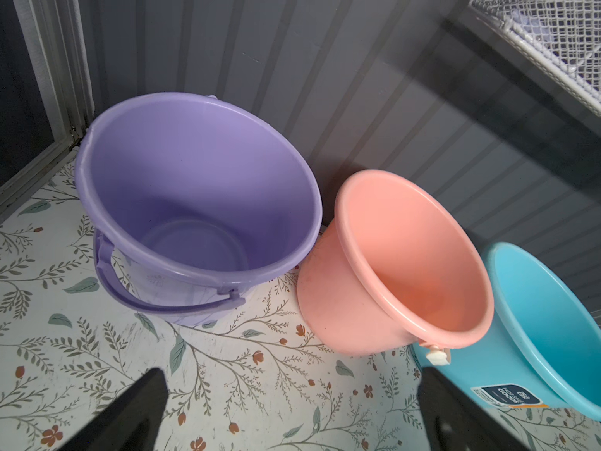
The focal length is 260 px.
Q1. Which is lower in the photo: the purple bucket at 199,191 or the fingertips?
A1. The fingertips.

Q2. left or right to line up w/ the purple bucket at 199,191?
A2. Left.

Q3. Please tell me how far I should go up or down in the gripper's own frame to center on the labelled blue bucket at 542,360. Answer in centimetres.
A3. Down: 15.4 centimetres.

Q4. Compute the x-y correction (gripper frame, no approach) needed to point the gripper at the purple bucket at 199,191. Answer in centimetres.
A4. Left: 12.6 centimetres, down: 2.7 centimetres.

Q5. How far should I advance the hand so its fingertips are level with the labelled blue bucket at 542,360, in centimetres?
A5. 12.9 centimetres.

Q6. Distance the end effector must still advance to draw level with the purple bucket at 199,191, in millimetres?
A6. 282 millimetres.

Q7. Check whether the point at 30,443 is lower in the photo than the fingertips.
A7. Yes.

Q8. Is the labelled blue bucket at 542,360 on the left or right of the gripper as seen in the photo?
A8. Right.

